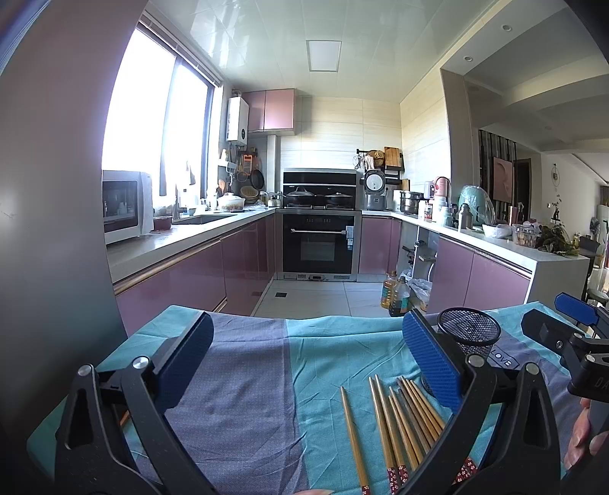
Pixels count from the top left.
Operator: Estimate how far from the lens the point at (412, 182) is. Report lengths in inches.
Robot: 96.2 inches
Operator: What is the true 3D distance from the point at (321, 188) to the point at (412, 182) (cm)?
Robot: 106.2 centimeters
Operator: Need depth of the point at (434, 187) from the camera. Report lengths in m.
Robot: 1.723 meters
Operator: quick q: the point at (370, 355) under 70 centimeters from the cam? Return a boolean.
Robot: true
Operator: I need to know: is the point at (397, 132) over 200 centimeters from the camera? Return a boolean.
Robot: true
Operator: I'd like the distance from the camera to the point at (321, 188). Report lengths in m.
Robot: 2.601 meters
